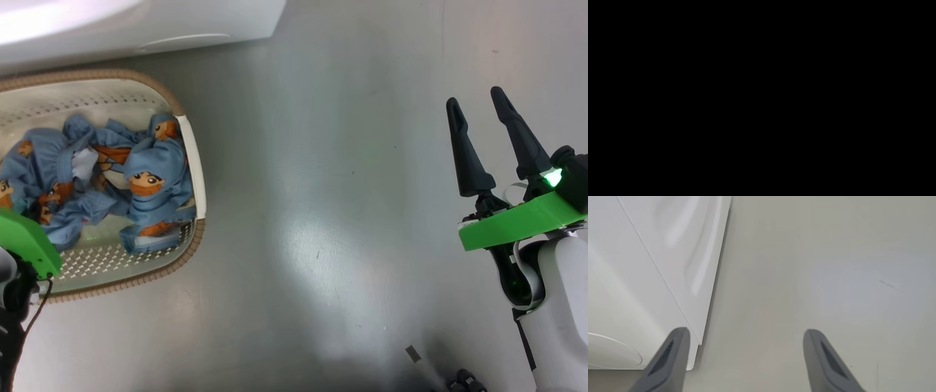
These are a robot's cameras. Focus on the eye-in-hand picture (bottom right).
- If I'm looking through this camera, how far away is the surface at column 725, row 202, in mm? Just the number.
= 554
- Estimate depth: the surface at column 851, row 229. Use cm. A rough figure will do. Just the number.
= 50
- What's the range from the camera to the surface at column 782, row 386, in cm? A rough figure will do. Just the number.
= 35
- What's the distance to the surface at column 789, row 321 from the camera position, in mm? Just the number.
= 405
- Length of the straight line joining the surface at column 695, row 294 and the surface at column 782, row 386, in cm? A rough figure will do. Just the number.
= 16
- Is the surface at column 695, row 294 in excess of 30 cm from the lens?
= yes
